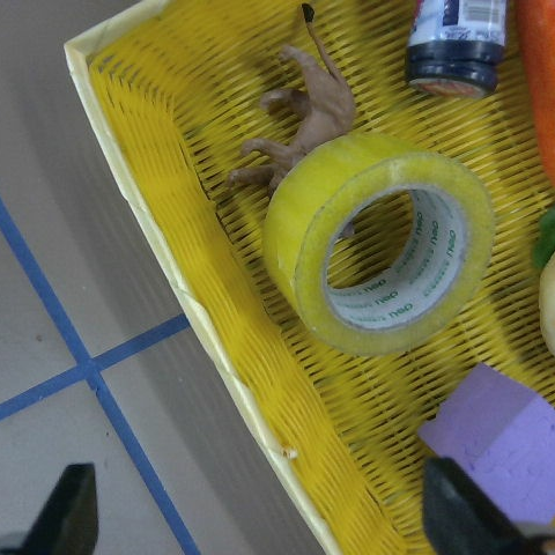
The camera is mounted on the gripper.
[request] To get the tool pointing straight at the small bottle, which way do I go and by how much, in centimeters? Positive means left and down.
[reply] (-11.0, -16.5)
[request] How far do I shift left or right to line up with the tape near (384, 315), in centimeters? Count left as positive.
[reply] -8.1
[request] Quick check: fingertips to the small bottle, along the approach axis, how far, in centimeters?
[reply] 13.1
[request] To aim straight at the tape, how far up or down in the end effector's frame should the gripper travel, in centimeters? Count down as positive.
[reply] -2.1
[request] how much further forward from the fingertips to the tape
Use centimeters.
[reply] 14.3
